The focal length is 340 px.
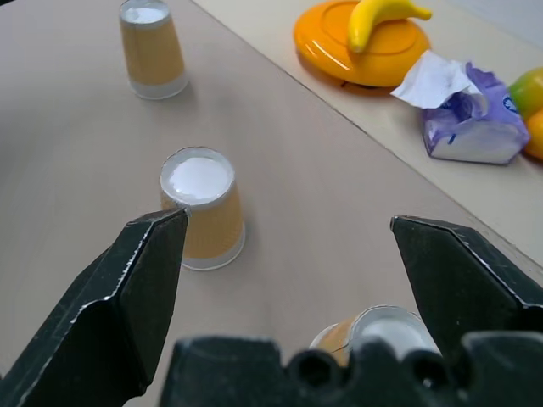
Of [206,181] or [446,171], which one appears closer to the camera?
[206,181]

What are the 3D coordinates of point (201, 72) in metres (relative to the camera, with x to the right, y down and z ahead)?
(-0.086, -0.170, 0.434)

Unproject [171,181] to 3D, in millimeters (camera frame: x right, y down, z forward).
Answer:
(-65, -15, 229)

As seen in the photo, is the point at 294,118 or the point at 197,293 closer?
the point at 197,293

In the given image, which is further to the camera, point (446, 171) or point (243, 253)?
point (446, 171)

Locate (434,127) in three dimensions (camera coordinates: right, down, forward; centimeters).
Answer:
(18.4, -8.3, 36.5)

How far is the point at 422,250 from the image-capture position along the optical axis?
0.087 m

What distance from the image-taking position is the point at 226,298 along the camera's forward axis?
0.270m

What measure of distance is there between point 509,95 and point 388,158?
6.69 inches

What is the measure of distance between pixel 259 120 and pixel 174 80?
108mm

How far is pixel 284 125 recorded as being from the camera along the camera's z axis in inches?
15.37

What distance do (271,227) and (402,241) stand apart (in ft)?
0.709

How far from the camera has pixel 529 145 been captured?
375 millimetres

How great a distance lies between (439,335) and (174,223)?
0.235ft

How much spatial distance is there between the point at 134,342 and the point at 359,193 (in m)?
0.306

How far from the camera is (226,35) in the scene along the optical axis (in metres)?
0.494

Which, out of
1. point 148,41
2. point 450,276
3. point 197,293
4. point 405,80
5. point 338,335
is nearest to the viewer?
point 450,276

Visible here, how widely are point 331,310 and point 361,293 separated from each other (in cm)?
3.1

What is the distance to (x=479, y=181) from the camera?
36.4 centimetres

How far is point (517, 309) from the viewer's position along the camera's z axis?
59 millimetres

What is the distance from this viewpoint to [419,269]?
0.088m

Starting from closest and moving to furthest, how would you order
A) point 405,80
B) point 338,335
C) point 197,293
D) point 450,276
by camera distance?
point 450,276 < point 338,335 < point 197,293 < point 405,80

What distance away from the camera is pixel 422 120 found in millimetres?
391
